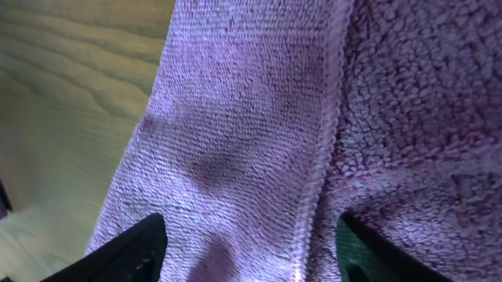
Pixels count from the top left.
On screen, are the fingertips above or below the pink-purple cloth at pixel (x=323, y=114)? Below.
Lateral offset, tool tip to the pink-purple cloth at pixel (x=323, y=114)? 2.3 cm right.
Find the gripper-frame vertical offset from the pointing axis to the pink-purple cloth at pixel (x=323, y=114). 4.6 cm up.
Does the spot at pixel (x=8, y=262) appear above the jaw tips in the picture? No.
